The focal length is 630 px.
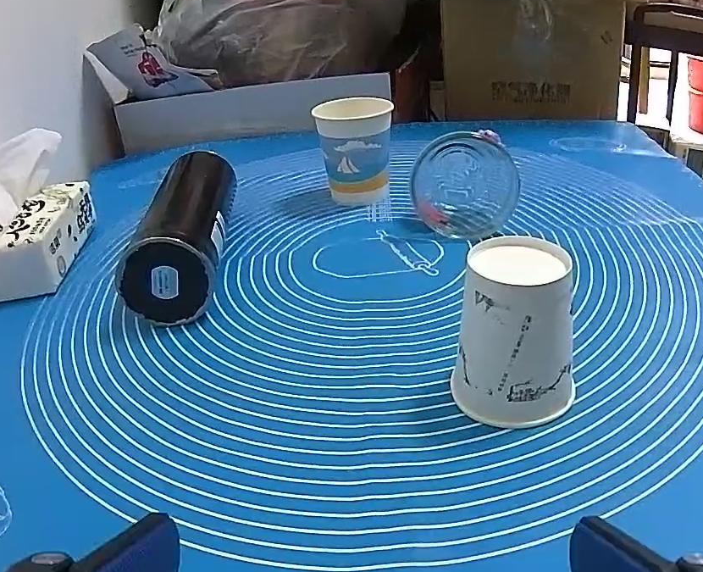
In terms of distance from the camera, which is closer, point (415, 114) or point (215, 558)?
point (215, 558)

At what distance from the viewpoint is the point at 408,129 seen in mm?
753

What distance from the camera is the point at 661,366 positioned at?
33.8cm

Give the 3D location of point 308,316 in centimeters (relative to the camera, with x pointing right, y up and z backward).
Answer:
(-2.8, -2.0, -41.7)

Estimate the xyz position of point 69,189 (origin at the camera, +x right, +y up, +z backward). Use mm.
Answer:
(-265, 97, -553)

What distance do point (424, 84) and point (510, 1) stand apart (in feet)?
0.598

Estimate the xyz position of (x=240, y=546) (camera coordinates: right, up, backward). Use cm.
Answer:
(-5.0, -11.4, -26.1)

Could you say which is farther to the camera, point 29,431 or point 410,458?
point 29,431

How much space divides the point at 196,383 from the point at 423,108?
2.037 ft

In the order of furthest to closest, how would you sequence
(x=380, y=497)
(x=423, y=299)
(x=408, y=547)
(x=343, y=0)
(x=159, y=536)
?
(x=343, y=0)
(x=423, y=299)
(x=380, y=497)
(x=408, y=547)
(x=159, y=536)

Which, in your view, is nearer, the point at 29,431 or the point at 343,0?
the point at 29,431

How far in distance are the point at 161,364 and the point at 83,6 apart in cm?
59.6

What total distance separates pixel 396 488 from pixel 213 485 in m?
0.091

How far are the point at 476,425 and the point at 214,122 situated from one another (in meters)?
0.599

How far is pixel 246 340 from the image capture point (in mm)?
400

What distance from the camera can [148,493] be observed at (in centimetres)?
29.3

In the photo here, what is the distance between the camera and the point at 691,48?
770 mm

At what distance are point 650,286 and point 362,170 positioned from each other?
0.260m

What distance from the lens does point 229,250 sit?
0.515 meters

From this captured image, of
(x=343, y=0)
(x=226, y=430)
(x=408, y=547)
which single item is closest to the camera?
(x=408, y=547)

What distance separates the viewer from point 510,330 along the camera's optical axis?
28.9cm

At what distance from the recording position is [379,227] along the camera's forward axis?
52.5 cm

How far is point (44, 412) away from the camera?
1.158 ft
